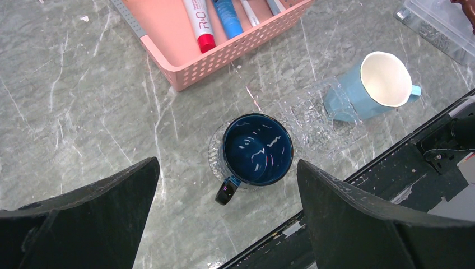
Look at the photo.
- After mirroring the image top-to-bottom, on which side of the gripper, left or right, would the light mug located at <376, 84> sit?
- Right
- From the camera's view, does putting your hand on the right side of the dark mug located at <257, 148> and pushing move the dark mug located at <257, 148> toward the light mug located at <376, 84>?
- No
